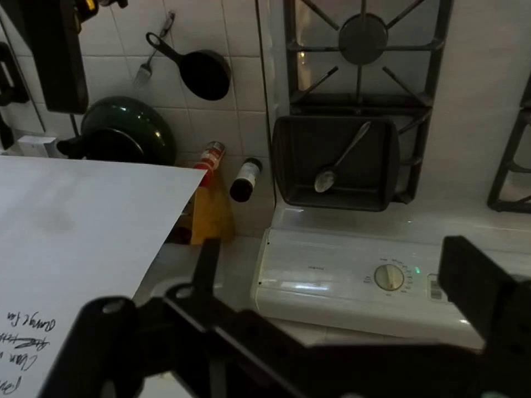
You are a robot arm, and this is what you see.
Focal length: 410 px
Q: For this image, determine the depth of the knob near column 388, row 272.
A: Depth: 80.9 centimeters.
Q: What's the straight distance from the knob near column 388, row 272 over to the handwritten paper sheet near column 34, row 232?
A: My estimate is 64.2 centimeters.
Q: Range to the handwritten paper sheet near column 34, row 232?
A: The camera is 63.8 centimeters from the handwritten paper sheet near column 34, row 232.
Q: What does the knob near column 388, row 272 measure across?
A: My estimate is 5.7 centimeters.
